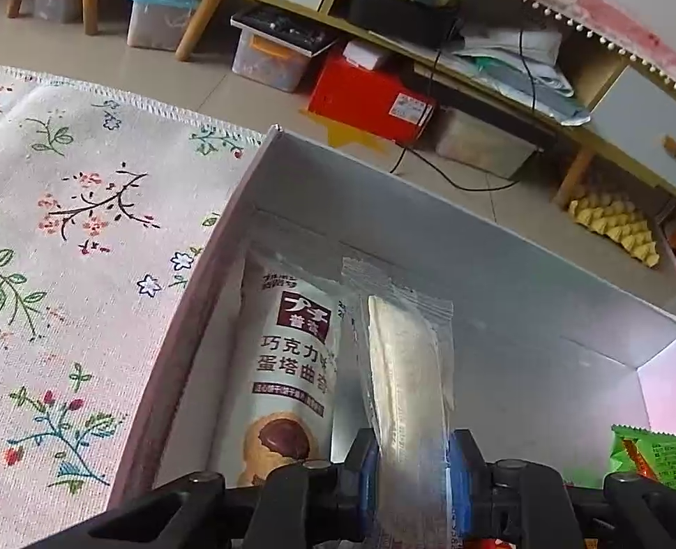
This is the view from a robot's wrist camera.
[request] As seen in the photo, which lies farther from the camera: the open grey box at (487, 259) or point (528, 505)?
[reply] open grey box at (487, 259)
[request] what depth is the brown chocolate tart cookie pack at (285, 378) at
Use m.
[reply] 0.150
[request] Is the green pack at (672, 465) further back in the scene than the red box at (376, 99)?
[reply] No
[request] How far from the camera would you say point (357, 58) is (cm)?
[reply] 92.3
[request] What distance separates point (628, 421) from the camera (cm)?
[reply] 24.4
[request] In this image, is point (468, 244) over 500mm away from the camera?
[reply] No
